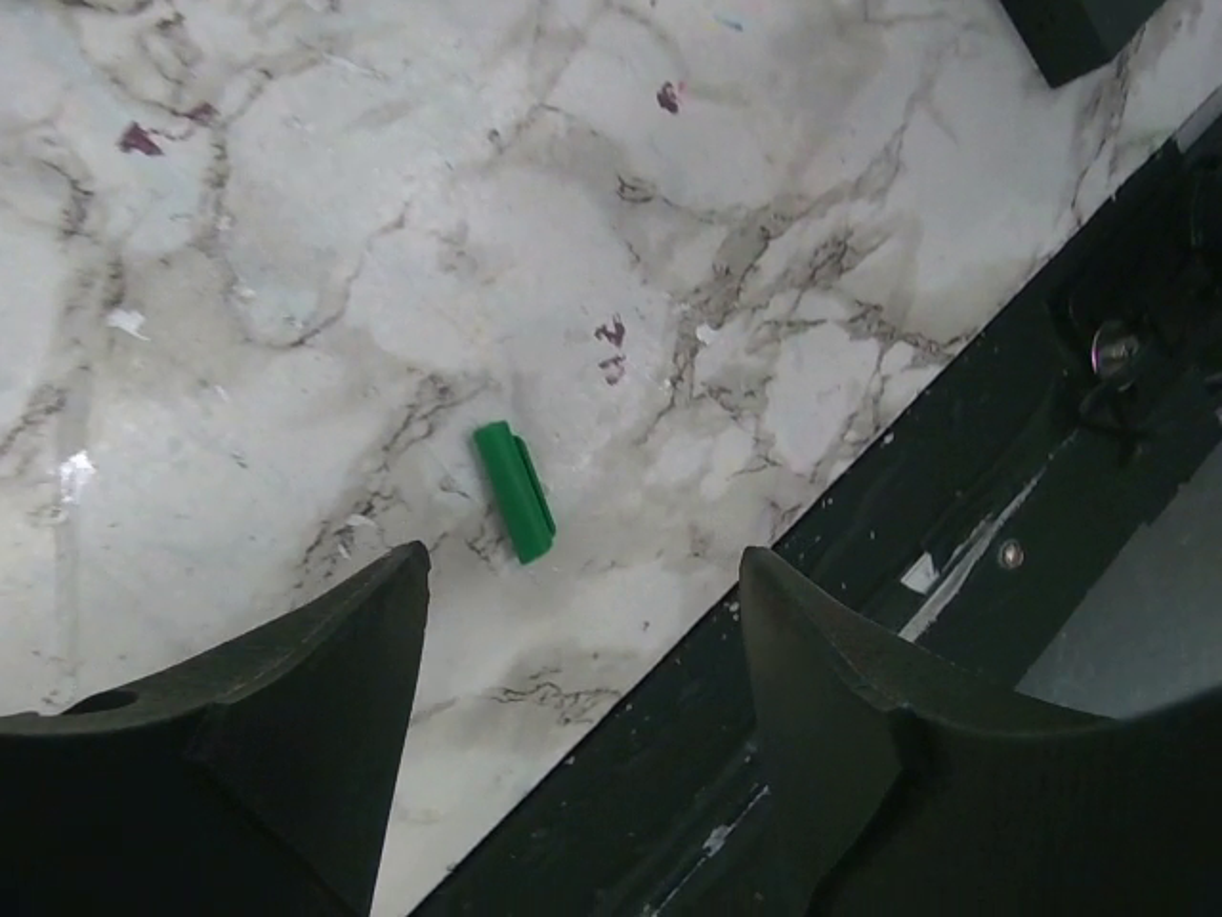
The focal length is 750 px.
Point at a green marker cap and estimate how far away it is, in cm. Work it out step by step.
Pixel: (503, 449)
Opposite edges: (492, 423), (541, 555)
Apparent size = √((541 - 492)² + (555 - 423)²) = 141 px
Physical size ≈ 4.1 cm
Depth = focal length · physical size / apparent size = 750 · 4.1 / 141 = 21.8 cm
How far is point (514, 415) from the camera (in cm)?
22.7
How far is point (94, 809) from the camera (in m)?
0.054
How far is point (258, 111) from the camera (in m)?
0.198
